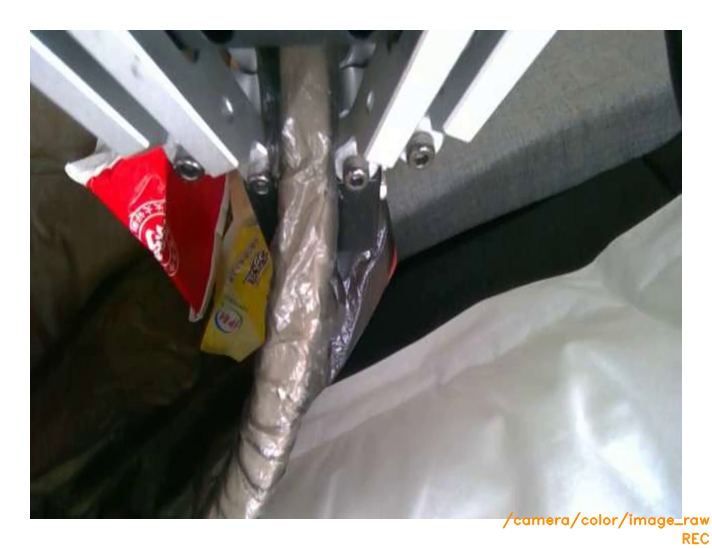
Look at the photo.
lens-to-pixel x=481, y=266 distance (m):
0.292
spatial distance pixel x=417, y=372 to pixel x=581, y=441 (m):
0.096
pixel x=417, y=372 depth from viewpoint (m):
0.212
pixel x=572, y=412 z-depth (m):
0.140
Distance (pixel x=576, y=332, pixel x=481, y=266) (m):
0.126
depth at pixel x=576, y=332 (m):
0.168
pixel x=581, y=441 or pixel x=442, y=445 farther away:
pixel x=442, y=445
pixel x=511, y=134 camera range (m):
0.310
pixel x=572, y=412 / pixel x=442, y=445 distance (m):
0.057
